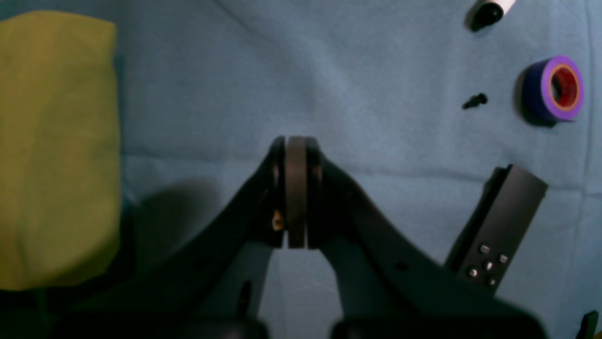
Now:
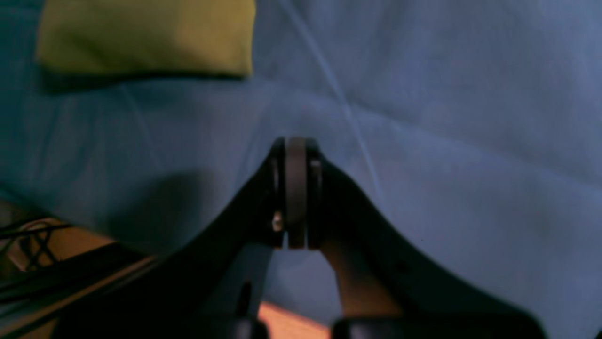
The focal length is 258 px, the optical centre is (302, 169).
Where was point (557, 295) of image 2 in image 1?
hidden
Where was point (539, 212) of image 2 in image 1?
hidden
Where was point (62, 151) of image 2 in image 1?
out of view
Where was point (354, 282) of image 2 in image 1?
on the gripper
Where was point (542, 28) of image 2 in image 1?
[282, 48]
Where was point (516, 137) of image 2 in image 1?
hidden
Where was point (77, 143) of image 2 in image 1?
out of view
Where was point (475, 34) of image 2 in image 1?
[219, 66]
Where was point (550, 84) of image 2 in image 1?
[303, 100]
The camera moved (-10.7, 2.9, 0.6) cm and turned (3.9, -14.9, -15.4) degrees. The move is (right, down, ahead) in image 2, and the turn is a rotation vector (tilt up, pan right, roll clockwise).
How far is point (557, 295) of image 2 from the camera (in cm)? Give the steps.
Match in image 1: hidden, so can't triangulate
Depth ≈ 17.3 cm
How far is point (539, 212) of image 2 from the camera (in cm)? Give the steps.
Match in image 1: hidden, so can't triangulate
Depth ≈ 17.3 cm
